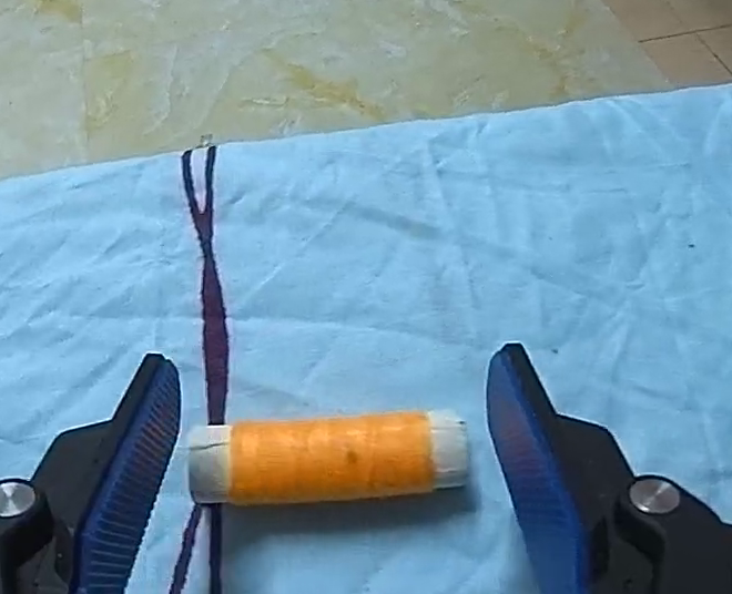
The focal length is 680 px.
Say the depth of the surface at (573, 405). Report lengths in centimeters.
The surface at (573, 405) lies at roughly 15.7 centimeters from the camera.
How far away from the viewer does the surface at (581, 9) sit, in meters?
The range from the camera to the surface at (581, 9) is 1.411 meters.
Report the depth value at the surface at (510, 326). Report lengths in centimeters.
Along the camera's viewing axis, the surface at (510, 326) is 16.7 centimeters out.
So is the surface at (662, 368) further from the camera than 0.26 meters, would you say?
no
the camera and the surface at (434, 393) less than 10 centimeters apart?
no
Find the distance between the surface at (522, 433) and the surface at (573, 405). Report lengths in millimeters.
A straight line from the surface at (522, 433) to the surface at (573, 405) would be 58 millimeters long.
